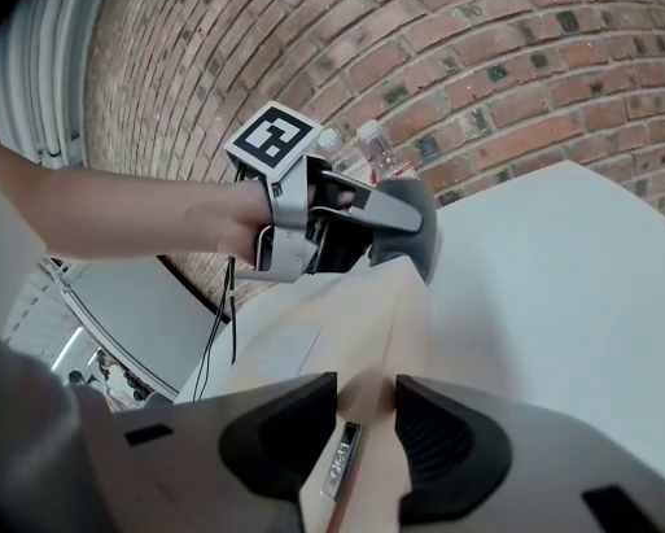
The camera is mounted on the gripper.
Would you say the surface at (406,392) sits under 6.3in away from the camera?
=> Yes
What's the length of the vector from the surface at (406,392) to the surface at (283,140)?
=> 7.8in
Is the surface at (235,398) located more distant from the camera compared to the surface at (499,285)?
=> No
distance camera the surface at (533,280)
=> 4.8in
Distance from camera to the surface at (451,320): does it exceed 10in?
=> No
how about the surface at (187,218), is it farther than 5in from the camera
=> Yes
